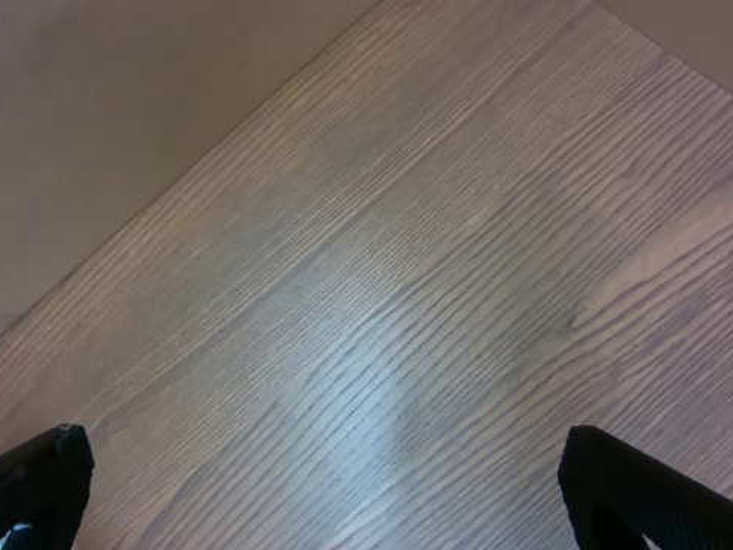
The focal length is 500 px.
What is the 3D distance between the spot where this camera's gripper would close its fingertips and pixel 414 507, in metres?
0.376

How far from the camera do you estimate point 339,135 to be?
51.8 cm

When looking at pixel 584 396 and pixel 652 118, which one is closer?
pixel 584 396

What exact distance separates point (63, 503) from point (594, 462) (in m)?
0.093

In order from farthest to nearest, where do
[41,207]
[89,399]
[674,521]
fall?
[89,399] → [41,207] → [674,521]

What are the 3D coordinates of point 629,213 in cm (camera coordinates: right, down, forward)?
(23.6, -5.6, 47.0)

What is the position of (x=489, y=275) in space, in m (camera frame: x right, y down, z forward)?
(0.112, 0.001, 0.469)

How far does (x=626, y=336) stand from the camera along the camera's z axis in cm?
44.5

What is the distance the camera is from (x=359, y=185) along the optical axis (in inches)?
19.81

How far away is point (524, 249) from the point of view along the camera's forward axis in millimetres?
472

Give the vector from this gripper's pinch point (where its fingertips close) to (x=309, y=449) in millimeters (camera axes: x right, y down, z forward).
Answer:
(-43, 125, 354)

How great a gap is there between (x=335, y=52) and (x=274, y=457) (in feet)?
1.397

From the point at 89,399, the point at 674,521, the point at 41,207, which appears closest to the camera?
the point at 674,521

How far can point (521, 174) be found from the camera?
1.603ft

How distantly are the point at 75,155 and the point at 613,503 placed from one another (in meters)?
0.461

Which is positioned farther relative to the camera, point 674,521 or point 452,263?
point 452,263

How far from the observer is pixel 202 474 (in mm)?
452

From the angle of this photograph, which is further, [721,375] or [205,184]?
[205,184]

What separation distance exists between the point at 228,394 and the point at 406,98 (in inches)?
13.79

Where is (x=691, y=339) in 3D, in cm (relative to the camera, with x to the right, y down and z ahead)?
(26.9, 5.4, 44.0)

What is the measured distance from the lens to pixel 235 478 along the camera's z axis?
0.448 meters

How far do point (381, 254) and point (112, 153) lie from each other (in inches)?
10.61

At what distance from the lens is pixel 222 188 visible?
20.41 inches

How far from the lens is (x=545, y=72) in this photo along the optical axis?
511 mm

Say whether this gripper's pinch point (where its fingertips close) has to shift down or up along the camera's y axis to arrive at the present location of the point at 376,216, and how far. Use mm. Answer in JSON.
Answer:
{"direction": "up", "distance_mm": 93}

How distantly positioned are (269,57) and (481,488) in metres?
0.449

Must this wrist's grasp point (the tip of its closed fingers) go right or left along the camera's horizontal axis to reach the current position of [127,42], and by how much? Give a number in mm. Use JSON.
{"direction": "left", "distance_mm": 176}
